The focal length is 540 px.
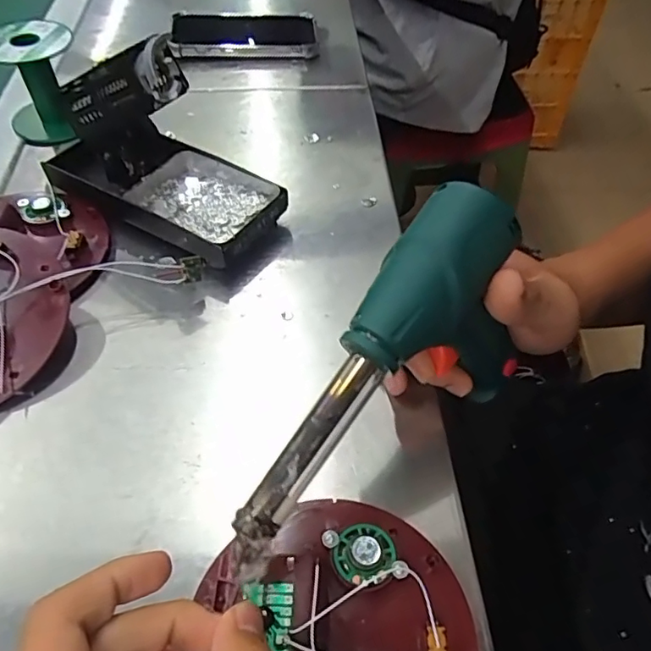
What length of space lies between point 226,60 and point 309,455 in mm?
484

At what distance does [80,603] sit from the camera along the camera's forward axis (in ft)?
0.580

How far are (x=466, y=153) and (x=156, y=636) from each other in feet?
3.289

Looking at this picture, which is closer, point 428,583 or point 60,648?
point 60,648

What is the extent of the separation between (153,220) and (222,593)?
24.9cm

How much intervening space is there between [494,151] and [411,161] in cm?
17.4

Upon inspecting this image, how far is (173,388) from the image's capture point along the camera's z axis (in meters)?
0.311

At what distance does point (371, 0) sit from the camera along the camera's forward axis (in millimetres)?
852

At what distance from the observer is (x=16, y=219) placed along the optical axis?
15.09 inches

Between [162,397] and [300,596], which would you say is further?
[162,397]

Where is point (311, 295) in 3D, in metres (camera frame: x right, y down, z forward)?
(-0.009, -0.019, 0.361)

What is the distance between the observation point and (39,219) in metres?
0.387

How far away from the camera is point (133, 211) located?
1.249ft

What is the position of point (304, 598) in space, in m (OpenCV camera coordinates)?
(-0.009, 0.114, 0.220)

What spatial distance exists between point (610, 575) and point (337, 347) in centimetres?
21.5

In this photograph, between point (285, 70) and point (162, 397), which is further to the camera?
point (285, 70)

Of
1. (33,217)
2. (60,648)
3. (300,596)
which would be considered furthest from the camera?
(33,217)

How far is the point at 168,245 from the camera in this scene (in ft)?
1.249

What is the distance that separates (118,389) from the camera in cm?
31.3

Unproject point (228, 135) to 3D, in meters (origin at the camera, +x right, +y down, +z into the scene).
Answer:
(-0.082, -0.160, 0.479)

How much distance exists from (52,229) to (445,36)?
2.302 feet

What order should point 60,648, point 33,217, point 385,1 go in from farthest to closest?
point 385,1, point 33,217, point 60,648

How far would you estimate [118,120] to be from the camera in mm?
392
